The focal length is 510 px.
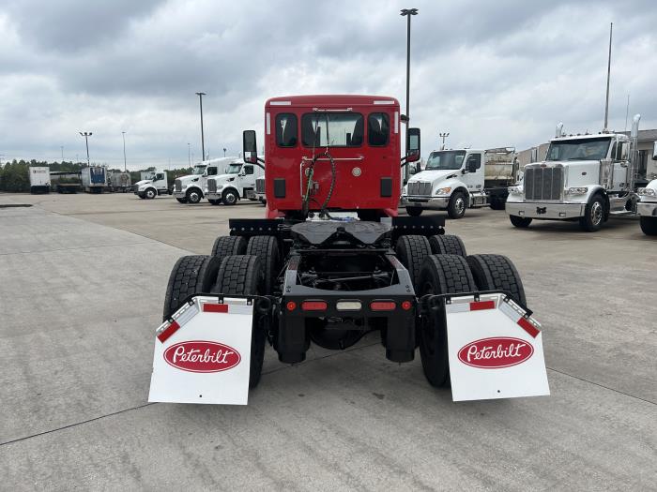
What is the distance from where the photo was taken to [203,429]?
3154 mm

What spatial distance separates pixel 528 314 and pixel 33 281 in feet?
23.7

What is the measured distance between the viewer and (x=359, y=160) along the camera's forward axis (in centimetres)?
650

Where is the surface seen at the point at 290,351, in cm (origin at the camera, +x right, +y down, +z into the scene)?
(-25, 70, 339)

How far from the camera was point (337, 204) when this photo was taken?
6547mm

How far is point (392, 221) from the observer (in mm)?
6070

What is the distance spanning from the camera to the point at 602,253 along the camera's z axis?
31.8ft

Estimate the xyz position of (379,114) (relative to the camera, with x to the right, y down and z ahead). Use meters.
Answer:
(0.64, -1.66, 6.48)

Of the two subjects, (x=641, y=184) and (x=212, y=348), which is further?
(x=641, y=184)

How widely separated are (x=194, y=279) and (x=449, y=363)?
1852 millimetres

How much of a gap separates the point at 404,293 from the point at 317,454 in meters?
1.10

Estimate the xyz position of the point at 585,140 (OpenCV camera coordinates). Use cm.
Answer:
(693, -286, 1386)

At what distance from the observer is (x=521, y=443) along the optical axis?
2945mm

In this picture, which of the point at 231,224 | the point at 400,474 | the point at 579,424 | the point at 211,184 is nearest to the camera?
the point at 400,474

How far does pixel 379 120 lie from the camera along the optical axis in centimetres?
650

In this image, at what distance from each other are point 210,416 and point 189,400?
0.24 meters

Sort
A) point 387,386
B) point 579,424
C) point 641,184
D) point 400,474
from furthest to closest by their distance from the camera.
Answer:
point 641,184 > point 387,386 > point 579,424 > point 400,474

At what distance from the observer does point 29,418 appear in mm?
3301

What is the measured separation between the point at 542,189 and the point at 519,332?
11473mm

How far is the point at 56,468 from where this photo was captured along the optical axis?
9.00 feet

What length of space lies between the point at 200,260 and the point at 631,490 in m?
3.02

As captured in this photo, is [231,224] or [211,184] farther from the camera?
[211,184]

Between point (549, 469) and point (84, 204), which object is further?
point (84, 204)
